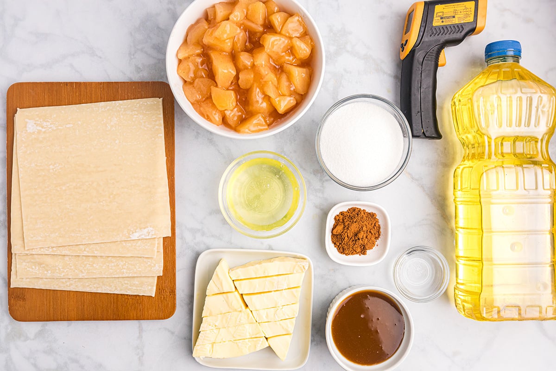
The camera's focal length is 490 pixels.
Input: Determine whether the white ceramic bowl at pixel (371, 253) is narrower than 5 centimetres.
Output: nope
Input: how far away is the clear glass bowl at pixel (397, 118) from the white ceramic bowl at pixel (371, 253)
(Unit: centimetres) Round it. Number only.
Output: 15
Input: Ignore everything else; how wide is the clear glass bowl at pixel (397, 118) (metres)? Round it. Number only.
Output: 0.10
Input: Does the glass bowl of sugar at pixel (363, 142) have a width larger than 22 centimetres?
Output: nope
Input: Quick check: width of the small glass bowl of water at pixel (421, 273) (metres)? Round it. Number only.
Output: 0.06
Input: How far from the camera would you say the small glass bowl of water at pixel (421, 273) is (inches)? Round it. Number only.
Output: 22
